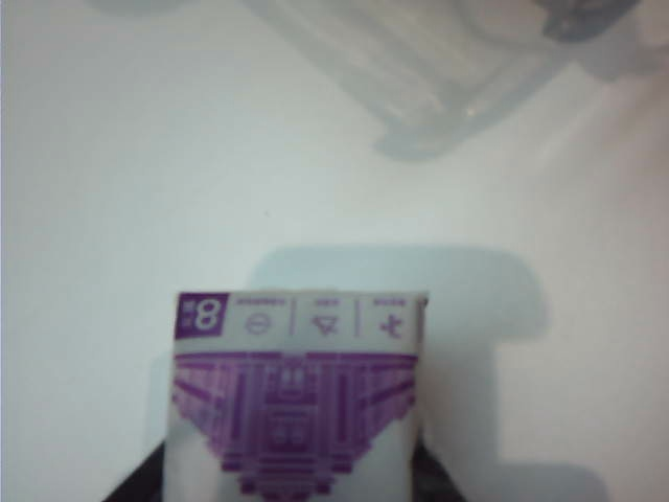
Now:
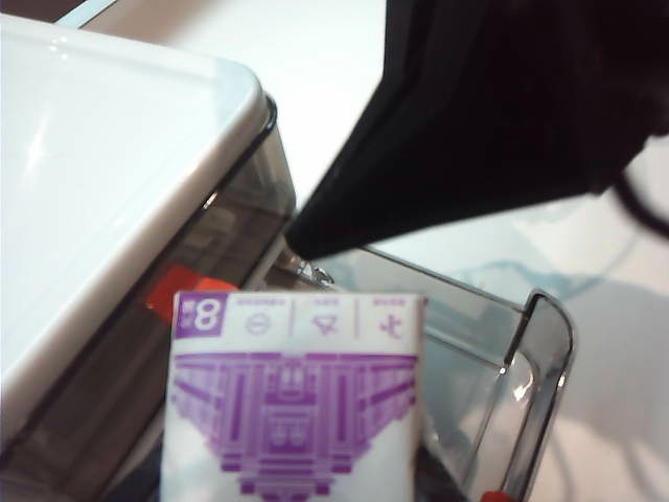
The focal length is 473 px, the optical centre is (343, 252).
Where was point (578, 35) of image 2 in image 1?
out of view
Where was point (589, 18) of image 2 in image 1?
out of view
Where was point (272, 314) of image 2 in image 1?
moved
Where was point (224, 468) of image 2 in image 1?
moved
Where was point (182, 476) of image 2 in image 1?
moved
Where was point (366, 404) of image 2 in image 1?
moved
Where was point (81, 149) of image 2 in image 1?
out of view
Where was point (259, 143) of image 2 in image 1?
out of view
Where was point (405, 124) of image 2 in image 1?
out of view
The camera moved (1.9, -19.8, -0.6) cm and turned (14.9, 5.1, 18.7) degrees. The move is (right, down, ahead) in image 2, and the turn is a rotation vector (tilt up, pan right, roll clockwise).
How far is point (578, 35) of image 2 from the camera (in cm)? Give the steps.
In image 1: out of view, so can't triangulate
Depth by eye ≈ 10.2 cm
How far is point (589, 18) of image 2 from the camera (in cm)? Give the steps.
In image 1: out of view, so can't triangulate
Depth by eye ≈ 10.0 cm
